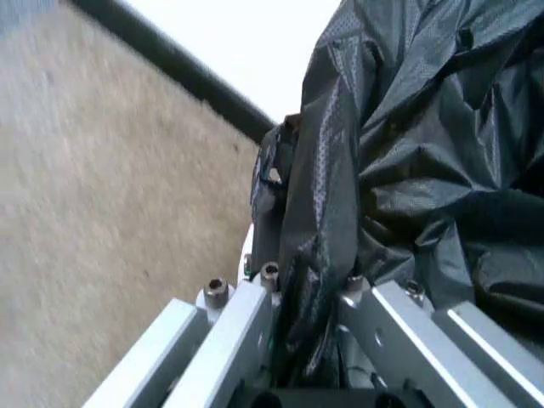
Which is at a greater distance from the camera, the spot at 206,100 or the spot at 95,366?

The spot at 206,100 is the more distant one.

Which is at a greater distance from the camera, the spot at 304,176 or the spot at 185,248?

The spot at 185,248 is the more distant one.

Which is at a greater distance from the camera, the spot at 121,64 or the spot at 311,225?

The spot at 121,64 is the more distant one.

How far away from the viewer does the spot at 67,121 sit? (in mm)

Looks like 377 mm.

